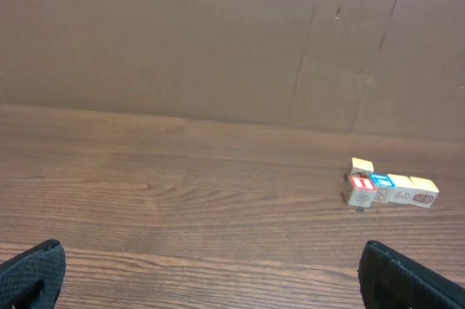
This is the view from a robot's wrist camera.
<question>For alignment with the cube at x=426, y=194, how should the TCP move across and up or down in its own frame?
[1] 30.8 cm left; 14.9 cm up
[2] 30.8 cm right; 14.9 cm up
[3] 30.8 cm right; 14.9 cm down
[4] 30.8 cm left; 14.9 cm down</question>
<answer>[3]</answer>
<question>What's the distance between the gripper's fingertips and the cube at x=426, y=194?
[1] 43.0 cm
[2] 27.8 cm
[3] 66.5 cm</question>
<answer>[1]</answer>
